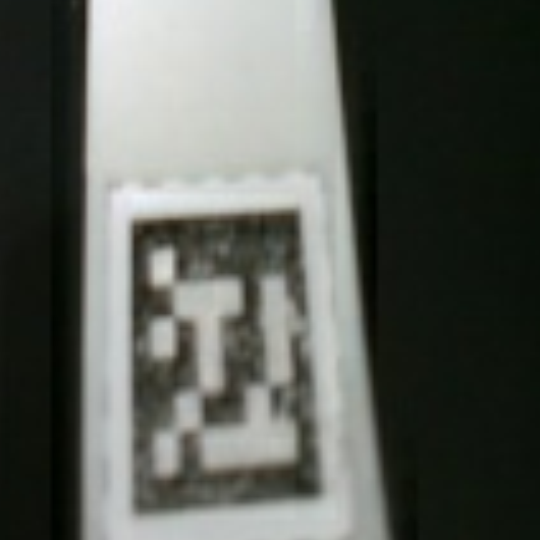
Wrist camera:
From the camera's point of view, is the spot at x=374, y=109 more than 5.2 cm away?
yep
Could you figure out which of the spot at x=58, y=241 and the spot at x=140, y=22 is farther away?
the spot at x=58, y=241
Estimate the true distance between the spot at x=328, y=68 and the spot at x=58, y=241.
approx. 5.1 cm
